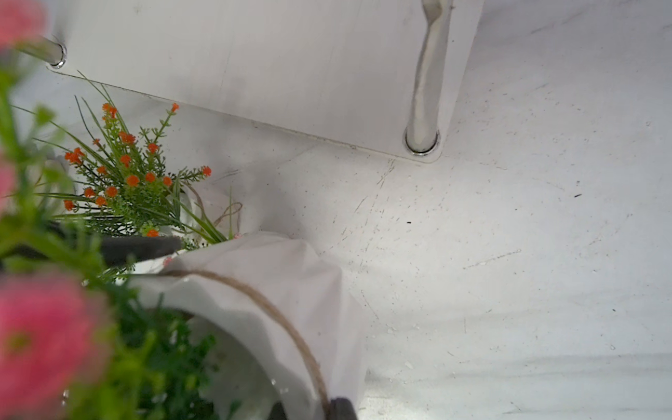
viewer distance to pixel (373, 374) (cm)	37.5
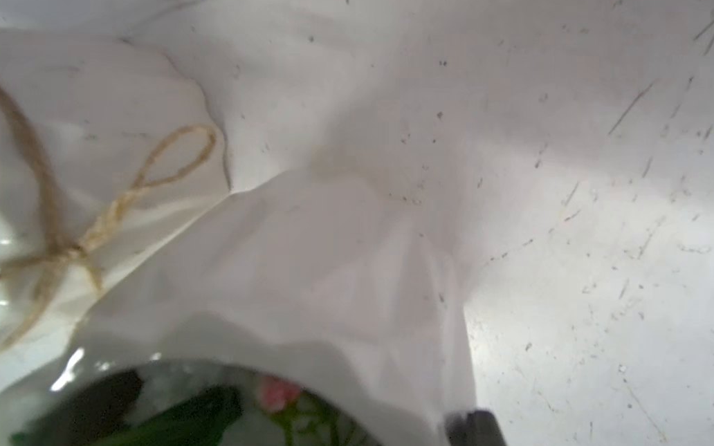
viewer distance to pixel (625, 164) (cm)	14.5
